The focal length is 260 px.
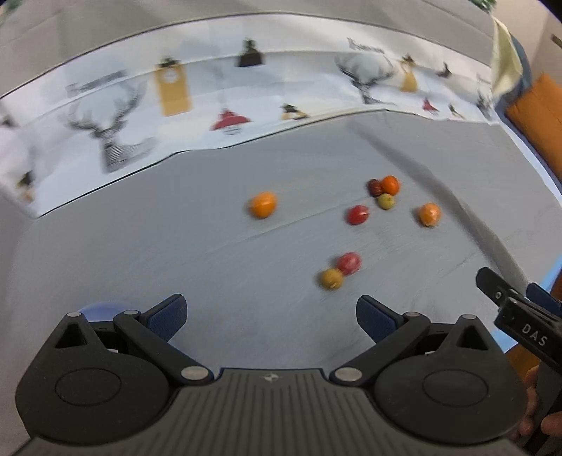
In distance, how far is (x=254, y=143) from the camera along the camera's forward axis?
18.41 inches

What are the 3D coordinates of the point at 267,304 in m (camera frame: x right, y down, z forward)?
(-0.007, 0.087, 0.311)

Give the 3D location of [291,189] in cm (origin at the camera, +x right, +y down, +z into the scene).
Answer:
(2.8, -7.1, 41.3)

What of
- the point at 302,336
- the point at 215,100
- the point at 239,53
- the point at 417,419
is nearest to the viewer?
the point at 417,419

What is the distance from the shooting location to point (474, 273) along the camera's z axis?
1.114 feet

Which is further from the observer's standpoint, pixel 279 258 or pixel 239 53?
pixel 239 53

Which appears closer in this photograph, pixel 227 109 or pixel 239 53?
pixel 239 53

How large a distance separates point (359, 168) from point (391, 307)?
10.14 inches

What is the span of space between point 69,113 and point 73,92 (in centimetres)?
4.5

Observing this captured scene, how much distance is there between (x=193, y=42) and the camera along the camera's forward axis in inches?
15.33

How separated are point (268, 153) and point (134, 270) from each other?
0.299 meters

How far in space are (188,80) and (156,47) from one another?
0.335 ft

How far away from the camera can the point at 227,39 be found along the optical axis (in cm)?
40.3

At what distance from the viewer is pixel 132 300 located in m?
0.298

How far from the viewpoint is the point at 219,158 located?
44.2 centimetres

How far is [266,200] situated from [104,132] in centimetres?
38.1

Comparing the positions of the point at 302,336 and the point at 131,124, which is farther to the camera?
the point at 131,124

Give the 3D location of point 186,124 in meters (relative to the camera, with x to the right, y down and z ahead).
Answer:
(-0.177, -0.222, 0.478)

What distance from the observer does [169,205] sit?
1.252ft

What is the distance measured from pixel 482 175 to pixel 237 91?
612mm

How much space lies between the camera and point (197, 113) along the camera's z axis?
1.595ft

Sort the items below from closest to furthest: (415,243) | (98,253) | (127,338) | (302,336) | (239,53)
(127,338) < (302,336) < (98,253) < (415,243) < (239,53)

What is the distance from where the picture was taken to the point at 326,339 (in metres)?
0.289
